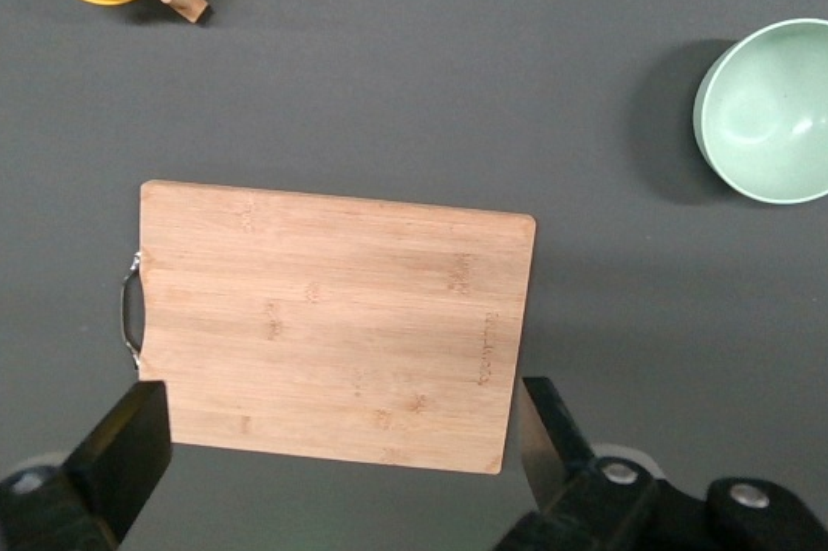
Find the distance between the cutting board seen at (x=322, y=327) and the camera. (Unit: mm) 518 millimeters.
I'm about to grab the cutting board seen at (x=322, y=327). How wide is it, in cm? 32.3 centimeters.
